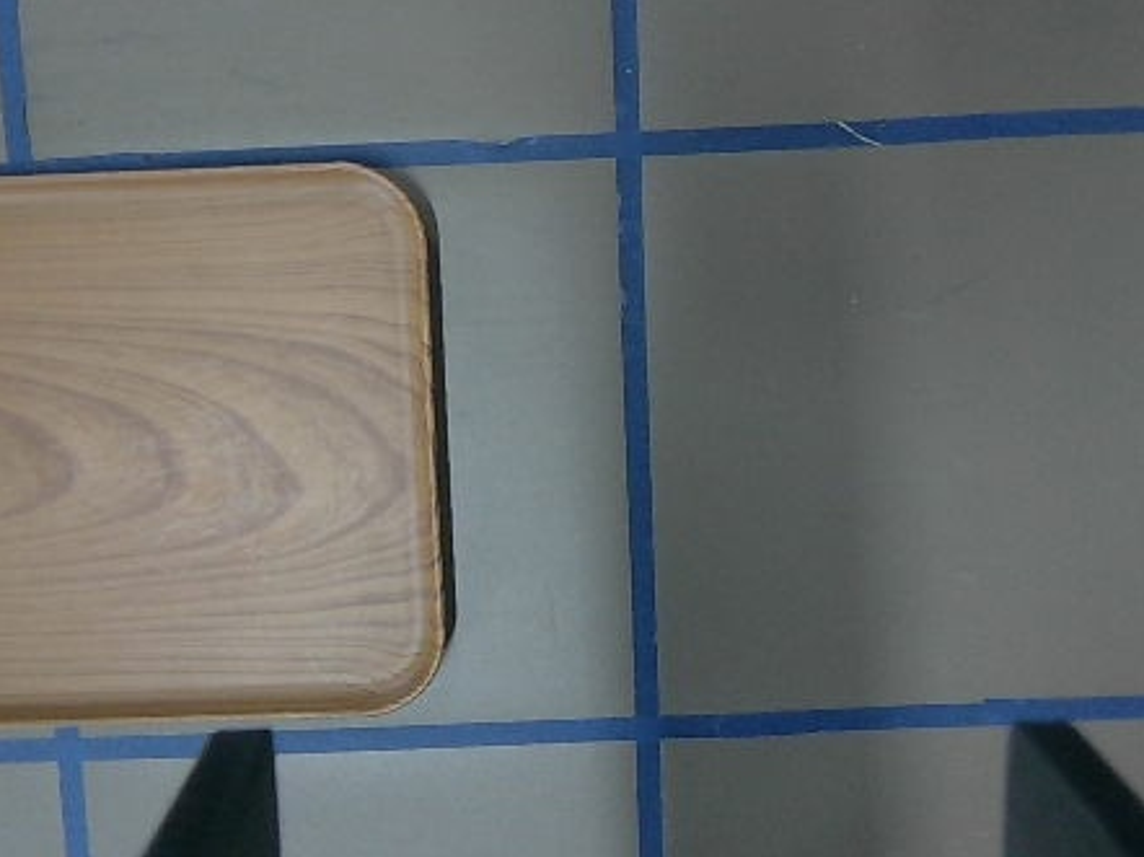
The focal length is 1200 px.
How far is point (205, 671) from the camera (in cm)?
49.9
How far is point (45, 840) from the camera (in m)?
0.508
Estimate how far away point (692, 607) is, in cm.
49.5
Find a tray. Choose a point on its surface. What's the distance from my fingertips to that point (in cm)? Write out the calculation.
Where the fingertips would meet: at (632, 756), depth ~ 16.0 cm
Tray: at (71, 449), depth ~ 49.1 cm
Ahead = object depth - fingertip depth = 49.1 - 16.0 = 33.1 cm
Right of the fingertips ~ -20.4 cm
Down from the fingertips ~ -0.7 cm
Total distance = sqrt(ahead**2 + right**2 + down**2) = sqrt(33.1**2 + (-20.4)**2 + (-0.7)**2) = 38.9 cm
